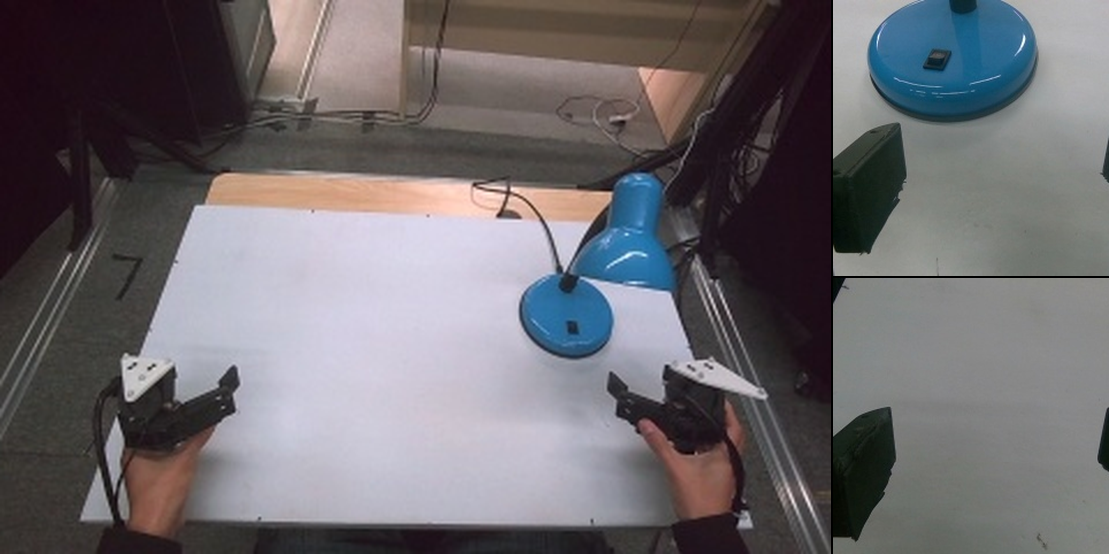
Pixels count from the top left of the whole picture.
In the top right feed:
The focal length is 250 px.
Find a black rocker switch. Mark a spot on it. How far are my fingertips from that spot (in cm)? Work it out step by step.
Where the fingertips would meet: pixel (1006, 156), depth ≈ 11.2 cm
Black rocker switch: pixel (937, 59), depth ≈ 17.9 cm
Ahead = object depth - fingertip depth = 17.9 - 11.2 = 6.7 cm
Right of the fingertips ≈ -4.4 cm
Down from the fingertips ≈ -6.5 cm
Distance = √(ahead² + right² + down²) = √(6.7² + (-4.4)² + (-6.5)²) = 10.3 cm
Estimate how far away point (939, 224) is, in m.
0.142
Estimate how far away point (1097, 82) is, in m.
0.202
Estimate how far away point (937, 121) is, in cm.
18.3
